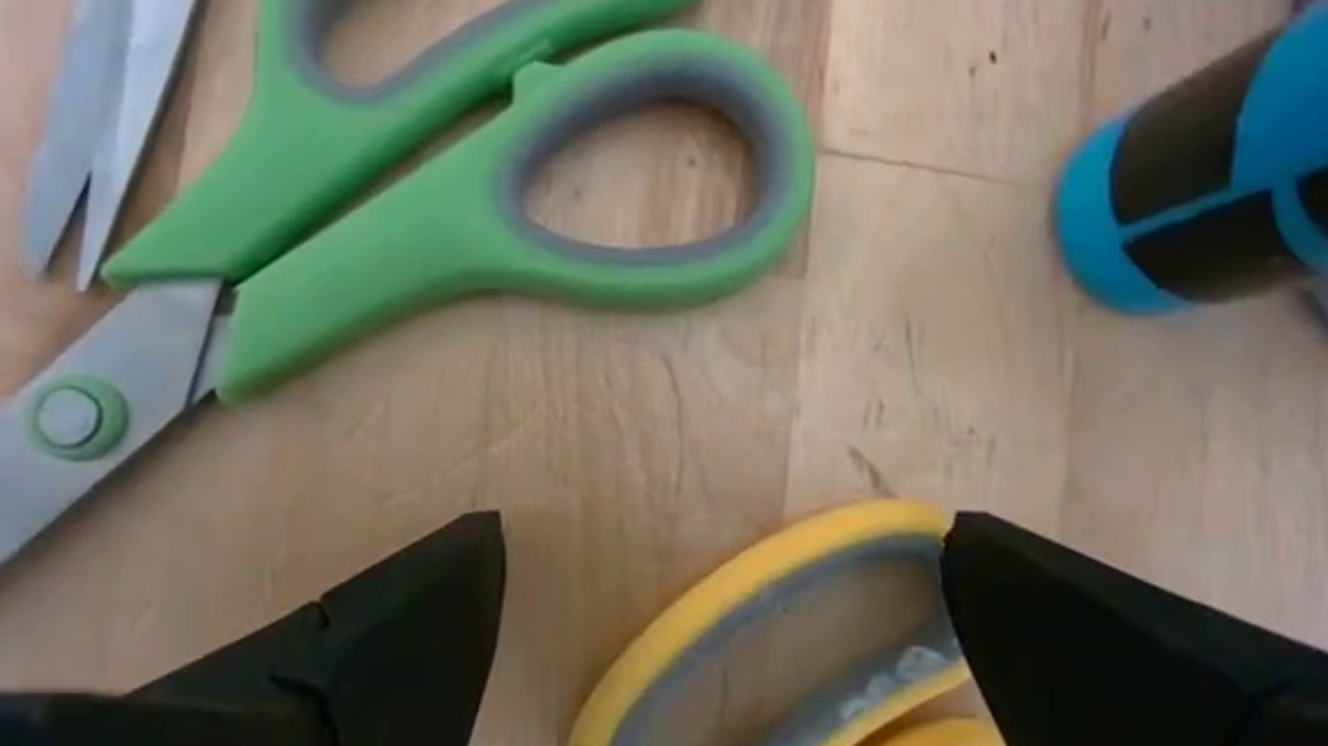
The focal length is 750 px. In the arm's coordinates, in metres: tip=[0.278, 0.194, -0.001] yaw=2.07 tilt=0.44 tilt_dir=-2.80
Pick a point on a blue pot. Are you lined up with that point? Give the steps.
Blue pot: at (1209, 180)
Spot straight below the gripper: (714, 538)
Offset right in the picture ≈ 0.059 m
Offset up in the picture ≈ 0.048 m
Picture right, in the arm's axes = (cos(yaw), sin(yaw)) = (cos(2.07), sin(2.07)) = (-0.479, 0.878)
Picture up, in the arm's axes = (-sin(yaw), cos(yaw)) = (-0.878, -0.479)
Move = offset right × picture right + offset up × picture up = 0.059 × (-0.479, 0.878) + 0.048 × (-0.878, -0.479) = (-0.070, 0.029) m
Goal = tip + move = (0.278, 0.194) + (-0.070, 0.029) = (0.208, 0.223) m
Length of the move = √((-0.070)² + 0.029²) = 0.076 m
Lined up (within 0.02 m)? 0.076 ≥ 0.02, so no
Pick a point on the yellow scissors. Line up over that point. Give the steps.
Yellow scissors: at (774, 671)
Spot straight below the gripper: (714, 538)
Offset right in the picture ≈ 0.009 m
Offset up in the picture ≈ -0.021 m
Picture right, in the arm's axes = (cos(yaw), sin(yaw)) = (cos(2.07), sin(2.07)) = (-0.479, 0.878)
Picture up, in the arm's axes = (-sin(yaw), cos(yaw)) = (-0.878, -0.479)
Move = offset right × picture right + offset up × picture up = 0.009 × (-0.479, 0.878) + (-0.021) × (-0.878, -0.479) = (0.014, 0.018) m
Goal = tip + move = (0.278, 0.194) + (0.014, 0.018) = (0.292, 0.212) m
Length of the move = √(0.014² + 0.018²) = 0.023 m
Lined up to begin with (within 0.02 m)? 0.023 ≥ 0.02, so no
